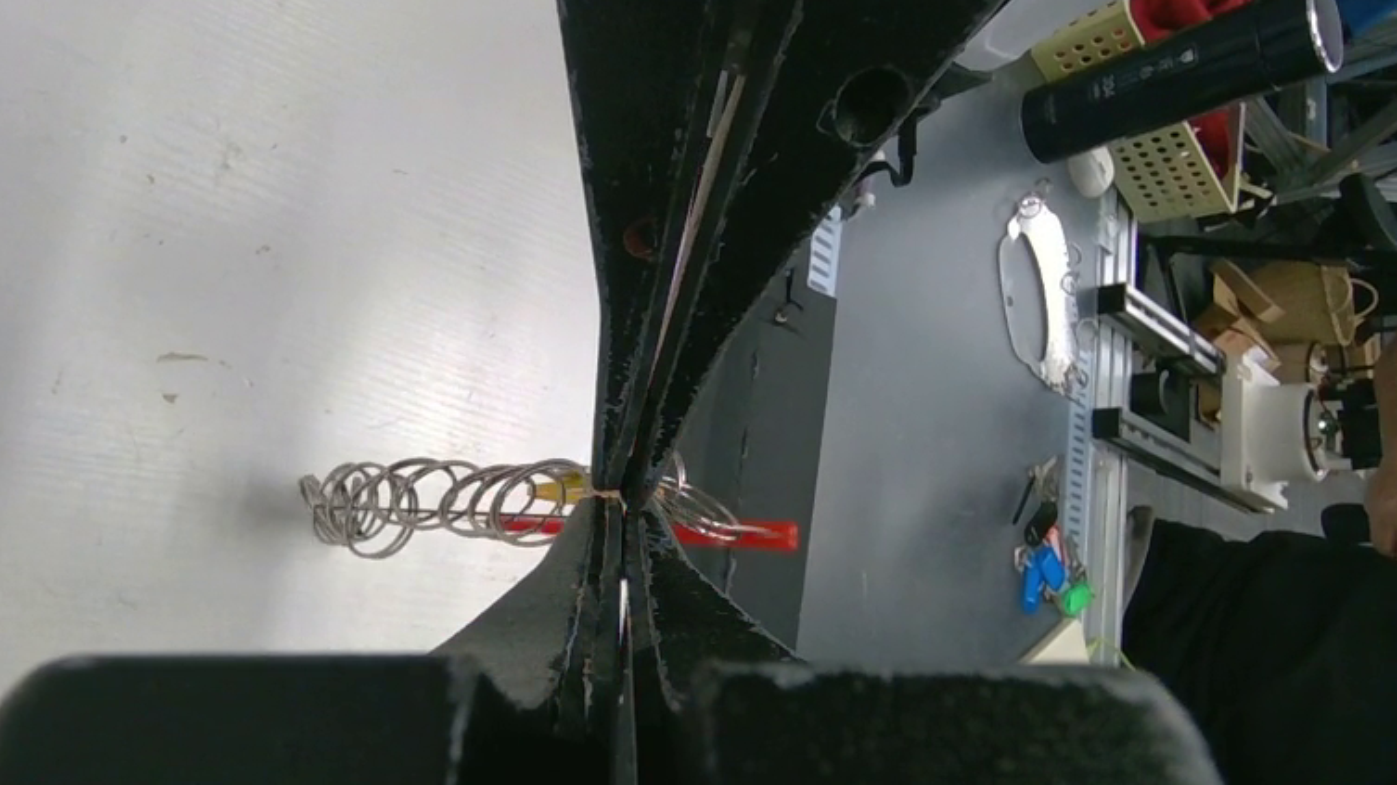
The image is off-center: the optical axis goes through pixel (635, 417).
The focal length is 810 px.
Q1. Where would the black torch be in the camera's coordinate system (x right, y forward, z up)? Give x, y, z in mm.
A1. 466, 587, 273

